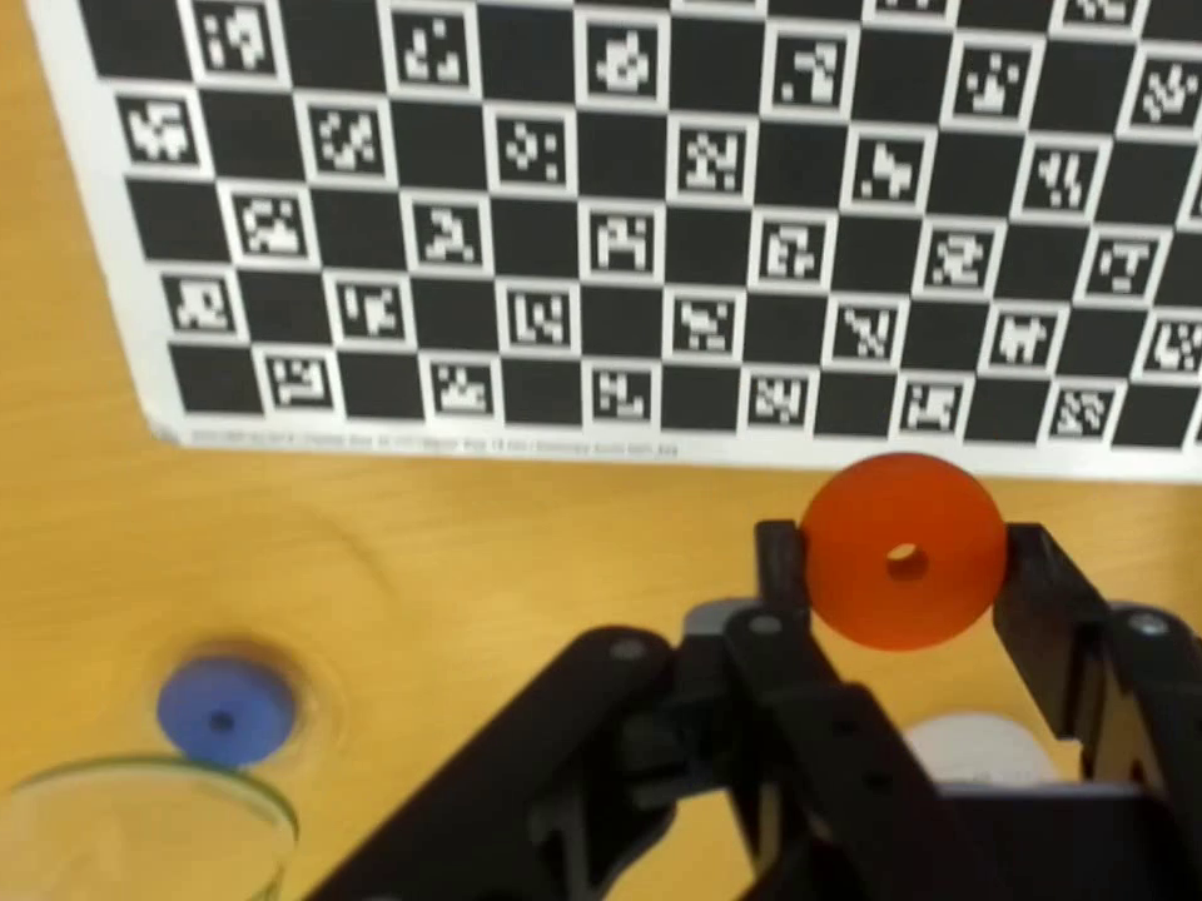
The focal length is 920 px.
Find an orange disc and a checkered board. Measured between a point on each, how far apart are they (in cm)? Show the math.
Orange disc: pixel (902, 527), depth ≈ 15.7 cm
Checkered board: pixel (758, 233), depth ≈ 21.4 cm
Gap in the image plane ≈ 6.8 cm
Depth gap = 21.4 − 15.7 = 5.7 cm
Total distance = √(gap in the image plane² + depth gap²) = √(6.8² + 5.7²) = 8.9 cm
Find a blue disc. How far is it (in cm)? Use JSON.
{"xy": [223, 696], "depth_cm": 26.5}
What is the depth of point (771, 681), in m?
0.110
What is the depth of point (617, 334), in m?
0.225
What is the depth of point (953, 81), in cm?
19.9
